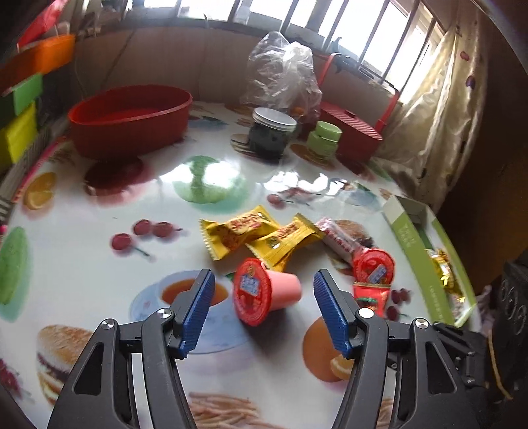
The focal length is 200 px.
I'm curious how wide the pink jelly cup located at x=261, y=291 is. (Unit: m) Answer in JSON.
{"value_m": 0.041}

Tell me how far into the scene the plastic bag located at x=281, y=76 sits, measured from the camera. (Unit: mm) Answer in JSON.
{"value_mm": 302}

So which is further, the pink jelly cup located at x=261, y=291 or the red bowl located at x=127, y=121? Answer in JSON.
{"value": "red bowl"}

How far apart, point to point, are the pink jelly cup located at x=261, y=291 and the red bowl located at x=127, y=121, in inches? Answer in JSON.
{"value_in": 9.2}

